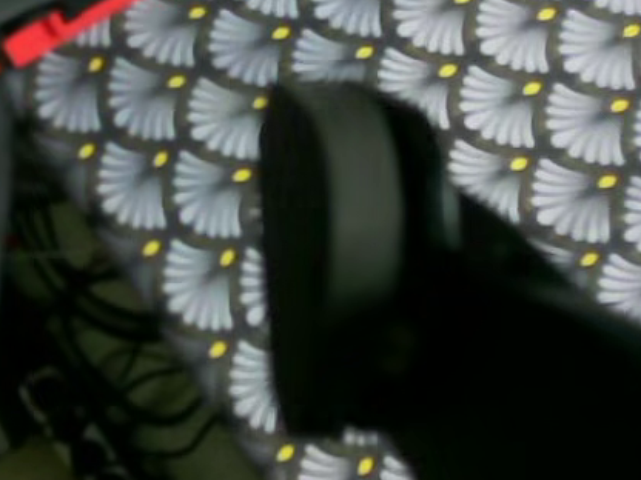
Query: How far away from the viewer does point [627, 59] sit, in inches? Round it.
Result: 12 inches
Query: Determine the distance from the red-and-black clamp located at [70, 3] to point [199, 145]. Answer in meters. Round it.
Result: 0.06 meters
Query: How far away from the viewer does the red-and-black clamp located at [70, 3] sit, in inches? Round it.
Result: 10 inches
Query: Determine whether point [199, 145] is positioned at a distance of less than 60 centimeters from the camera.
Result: Yes
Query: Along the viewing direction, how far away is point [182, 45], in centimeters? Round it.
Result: 28 centimeters
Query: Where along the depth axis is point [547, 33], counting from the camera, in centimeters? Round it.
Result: 30 centimeters
